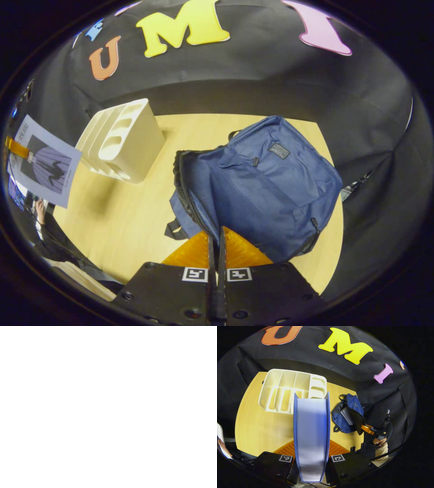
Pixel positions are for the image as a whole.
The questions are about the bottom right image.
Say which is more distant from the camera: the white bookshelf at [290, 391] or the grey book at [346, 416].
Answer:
grey book
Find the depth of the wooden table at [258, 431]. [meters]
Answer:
0.26
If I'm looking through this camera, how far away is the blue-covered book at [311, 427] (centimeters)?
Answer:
8
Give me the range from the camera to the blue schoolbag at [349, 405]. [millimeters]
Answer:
558
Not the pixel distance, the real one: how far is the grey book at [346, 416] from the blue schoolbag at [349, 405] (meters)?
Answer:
0.11
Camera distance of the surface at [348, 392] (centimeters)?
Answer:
77
